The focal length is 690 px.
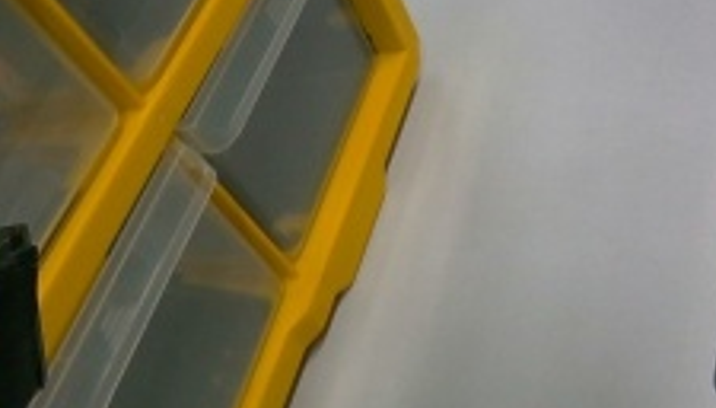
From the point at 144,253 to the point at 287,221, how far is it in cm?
7.8

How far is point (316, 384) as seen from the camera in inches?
10.31

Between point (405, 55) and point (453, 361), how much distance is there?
0.144 m

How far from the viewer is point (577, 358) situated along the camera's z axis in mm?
229

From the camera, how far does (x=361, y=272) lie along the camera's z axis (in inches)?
11.25

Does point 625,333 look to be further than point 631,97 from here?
No

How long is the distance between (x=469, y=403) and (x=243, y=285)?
8.8 centimetres

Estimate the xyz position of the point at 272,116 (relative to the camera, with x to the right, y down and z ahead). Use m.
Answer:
(-0.032, -0.032, 0.253)

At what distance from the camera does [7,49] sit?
0.171 m

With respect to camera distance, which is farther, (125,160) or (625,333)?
(625,333)

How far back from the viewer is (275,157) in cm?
25.5

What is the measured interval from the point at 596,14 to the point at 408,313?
0.164m

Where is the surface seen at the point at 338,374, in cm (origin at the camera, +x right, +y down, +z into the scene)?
(-0.8, 6.5, 26.1)

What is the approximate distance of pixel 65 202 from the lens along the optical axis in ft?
0.598

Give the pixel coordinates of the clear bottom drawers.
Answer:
[135, 374]

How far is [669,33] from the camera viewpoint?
11.64 inches

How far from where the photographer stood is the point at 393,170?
31.2 cm

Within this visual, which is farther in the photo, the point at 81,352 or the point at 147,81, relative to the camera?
the point at 147,81
